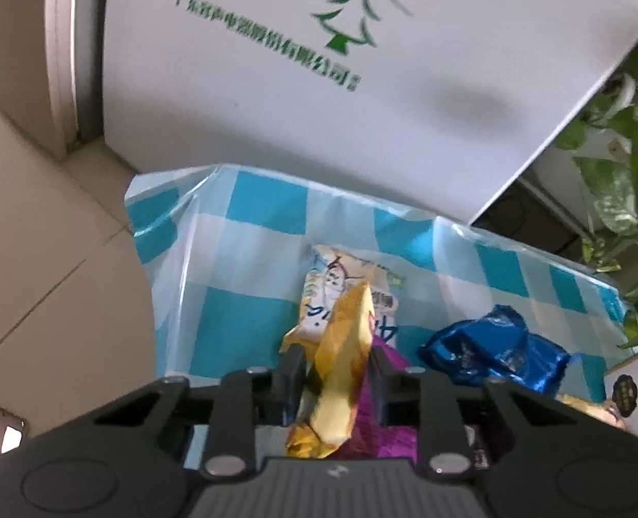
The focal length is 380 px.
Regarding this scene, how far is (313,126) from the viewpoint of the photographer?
35.2cm

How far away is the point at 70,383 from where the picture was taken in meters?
0.390

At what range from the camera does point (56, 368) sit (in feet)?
1.284

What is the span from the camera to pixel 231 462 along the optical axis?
6.1 cm

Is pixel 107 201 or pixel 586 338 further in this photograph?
pixel 107 201

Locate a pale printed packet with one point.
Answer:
(342, 277)

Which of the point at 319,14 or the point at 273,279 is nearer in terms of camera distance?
the point at 273,279

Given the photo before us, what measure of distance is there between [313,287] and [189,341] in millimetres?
78

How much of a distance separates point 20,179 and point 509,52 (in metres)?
0.706

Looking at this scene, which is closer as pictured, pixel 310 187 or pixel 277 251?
pixel 277 251

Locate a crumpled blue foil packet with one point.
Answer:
[495,354]

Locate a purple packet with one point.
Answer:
[393,431]

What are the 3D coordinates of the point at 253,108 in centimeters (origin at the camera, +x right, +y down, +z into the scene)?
(-6.9, -15.6, 37.0)

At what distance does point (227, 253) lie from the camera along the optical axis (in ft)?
0.772

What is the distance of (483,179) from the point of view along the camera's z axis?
0.999 feet

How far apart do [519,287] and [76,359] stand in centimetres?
52.2

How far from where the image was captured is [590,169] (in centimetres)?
20.4

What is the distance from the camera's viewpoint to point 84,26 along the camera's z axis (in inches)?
15.71

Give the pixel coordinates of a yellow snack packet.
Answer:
[342, 369]

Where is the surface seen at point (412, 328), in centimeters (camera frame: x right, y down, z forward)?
(6.3, 4.7, 24.9)

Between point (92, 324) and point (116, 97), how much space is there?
32.5 cm

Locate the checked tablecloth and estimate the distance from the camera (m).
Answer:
(249,246), 0.244 m
